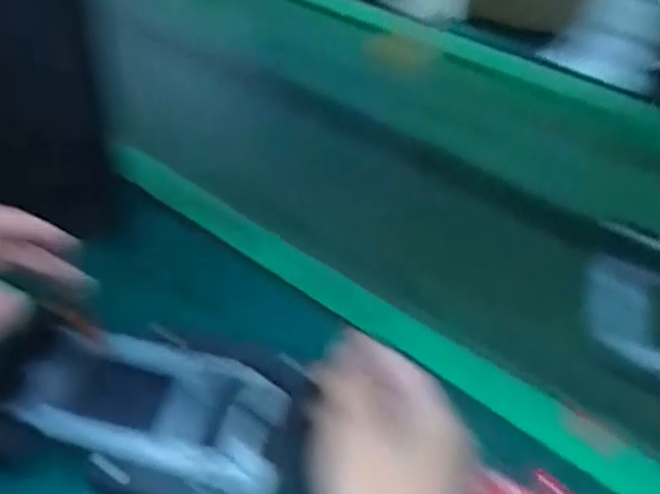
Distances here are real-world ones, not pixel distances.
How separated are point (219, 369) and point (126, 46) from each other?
0.577 meters

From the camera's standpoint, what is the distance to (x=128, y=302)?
1.414ft

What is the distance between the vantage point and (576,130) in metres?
0.665

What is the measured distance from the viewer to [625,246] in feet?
1.764

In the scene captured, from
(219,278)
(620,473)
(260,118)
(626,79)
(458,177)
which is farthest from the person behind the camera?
(260,118)

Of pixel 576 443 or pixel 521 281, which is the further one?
pixel 521 281

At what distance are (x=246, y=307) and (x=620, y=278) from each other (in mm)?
282

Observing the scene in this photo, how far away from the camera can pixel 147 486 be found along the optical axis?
0.325m

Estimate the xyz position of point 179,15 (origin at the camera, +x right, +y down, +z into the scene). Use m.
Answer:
(-0.196, -0.299, 0.814)

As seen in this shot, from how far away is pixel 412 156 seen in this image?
1.980 ft

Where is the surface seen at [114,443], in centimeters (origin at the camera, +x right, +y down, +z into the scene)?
(-12.0, 10.9, 33.7)

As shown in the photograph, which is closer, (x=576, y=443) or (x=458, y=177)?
(x=576, y=443)

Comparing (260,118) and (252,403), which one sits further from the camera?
(260,118)

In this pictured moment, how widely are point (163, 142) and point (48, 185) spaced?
384 mm

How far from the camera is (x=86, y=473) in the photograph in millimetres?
324

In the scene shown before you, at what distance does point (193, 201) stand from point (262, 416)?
0.762 feet

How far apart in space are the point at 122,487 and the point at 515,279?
32.7cm

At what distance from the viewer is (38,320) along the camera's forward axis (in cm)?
39.1

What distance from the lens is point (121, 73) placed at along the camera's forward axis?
810 millimetres

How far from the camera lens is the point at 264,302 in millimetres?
448

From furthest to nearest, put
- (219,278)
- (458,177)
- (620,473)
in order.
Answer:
(458,177), (219,278), (620,473)

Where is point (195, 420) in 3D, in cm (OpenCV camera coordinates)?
(-7.8, 10.0, 35.6)

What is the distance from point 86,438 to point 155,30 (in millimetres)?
627
